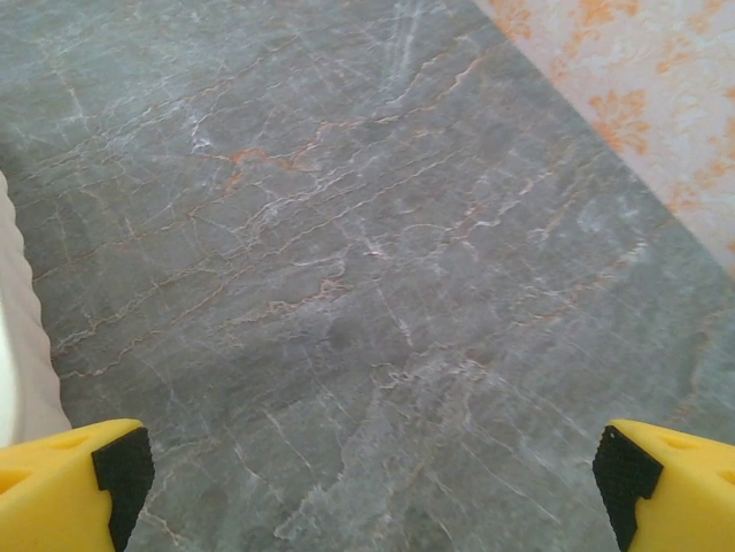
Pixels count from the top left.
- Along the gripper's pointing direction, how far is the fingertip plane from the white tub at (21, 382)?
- 8 millimetres forward.
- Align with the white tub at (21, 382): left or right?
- The answer is left.
